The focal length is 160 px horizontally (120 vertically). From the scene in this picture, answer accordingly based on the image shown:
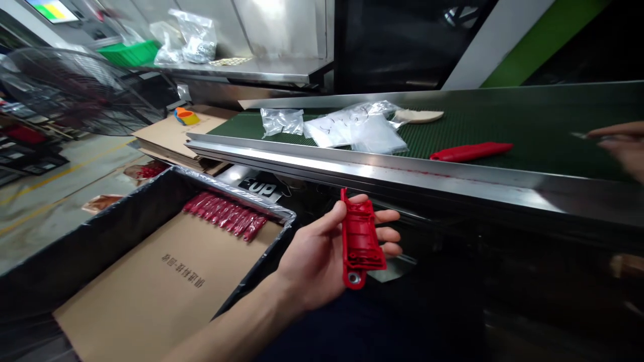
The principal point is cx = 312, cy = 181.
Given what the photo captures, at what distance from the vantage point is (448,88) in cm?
43.1

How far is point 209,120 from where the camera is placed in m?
0.863

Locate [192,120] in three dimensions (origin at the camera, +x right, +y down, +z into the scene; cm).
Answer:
(-62.7, -42.7, 83.8)

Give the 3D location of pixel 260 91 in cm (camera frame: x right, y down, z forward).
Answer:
(-23.5, -54.8, 72.6)

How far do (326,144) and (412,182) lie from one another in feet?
0.687

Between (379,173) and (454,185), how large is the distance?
4.25 inches

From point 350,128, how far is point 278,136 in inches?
8.15

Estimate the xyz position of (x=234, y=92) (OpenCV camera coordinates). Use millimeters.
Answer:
(-384, -592, 793)

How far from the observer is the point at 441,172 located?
0.259m

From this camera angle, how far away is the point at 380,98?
0.466 metres

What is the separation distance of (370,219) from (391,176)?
5.66 inches

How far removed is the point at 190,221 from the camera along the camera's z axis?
0.587 metres

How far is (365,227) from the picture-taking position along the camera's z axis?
175 millimetres

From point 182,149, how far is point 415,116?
0.868 m

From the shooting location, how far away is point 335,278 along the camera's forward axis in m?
0.148

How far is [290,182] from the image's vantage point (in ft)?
1.570

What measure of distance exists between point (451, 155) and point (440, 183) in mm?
69

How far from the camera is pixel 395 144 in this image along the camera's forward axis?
337 millimetres
